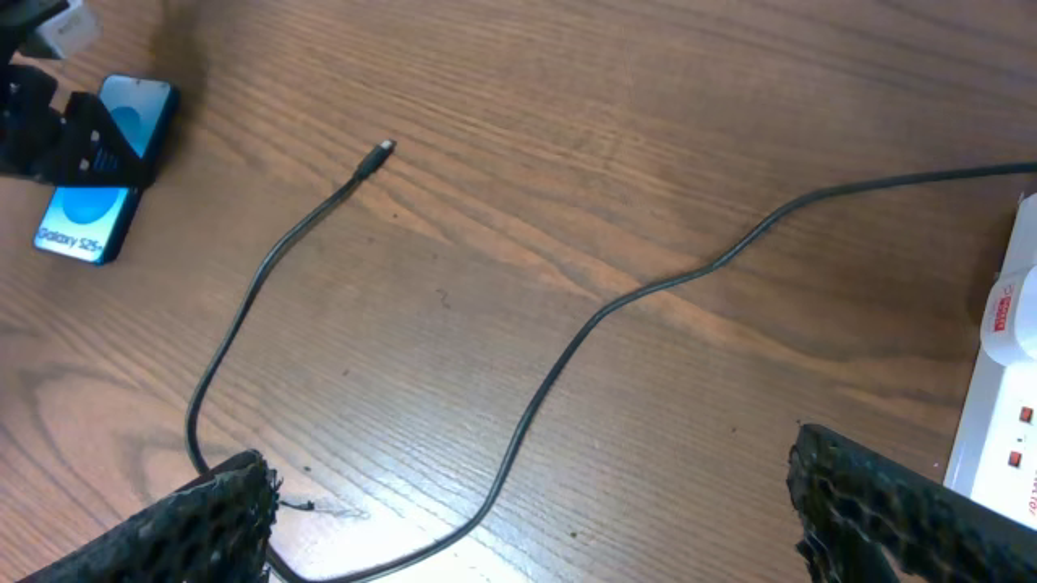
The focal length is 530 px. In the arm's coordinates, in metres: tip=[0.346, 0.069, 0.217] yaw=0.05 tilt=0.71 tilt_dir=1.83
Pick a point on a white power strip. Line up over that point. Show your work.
White power strip: pixel (992, 468)
Going straight down, the gripper lands at: (582, 445)
Offset right in the image ≈ 0.195 m
Offset up in the image ≈ -0.008 m
Image right, in the arm's axes = (cos(yaw), sin(yaw)) = (cos(0.05), sin(0.05)) = (0.999, 0.050)
Image up, in the arm's axes = (-sin(yaw), cos(yaw)) = (-0.050, 0.999)
Move = offset right × image right + offset up × image up = 0.195 × (0.999, 0.050) + (-0.008) × (-0.050, 0.999) = (0.195, 0.002) m
Target = tip + move = (0.346, 0.069) + (0.195, 0.002) = (0.541, 0.071) m
Distance to move = √(0.195² + 0.002²) = 0.195 m
Lined up before moving (within 0.02 m)? 0.195 ≥ 0.02, so no
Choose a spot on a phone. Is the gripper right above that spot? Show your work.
Phone: pixel (85, 225)
Going straight down, the gripper lands at: (582, 445)
Offset right in the image ≈ -0.368 m
Offset up in the image ≈ 0.155 m
Image right, in the arm's axes = (cos(yaw), sin(yaw)) = (cos(0.05), sin(0.05)) = (0.999, 0.050)
Image up, in the arm's axes = (-sin(yaw), cos(yaw)) = (-0.050, 0.999)
Move = offset right × image right + offset up × image up = -0.368 × (0.999, 0.050) + 0.155 × (-0.050, 0.999) = (-0.375, 0.136) m
Target = tip + move = (0.346, 0.069) + (-0.375, 0.136) = (-0.029, 0.205) m
Distance to move = √((-0.375)² + 0.136²) = 0.399 m
Lined up (within 0.02 m)? 0.399 ≥ 0.02, so no
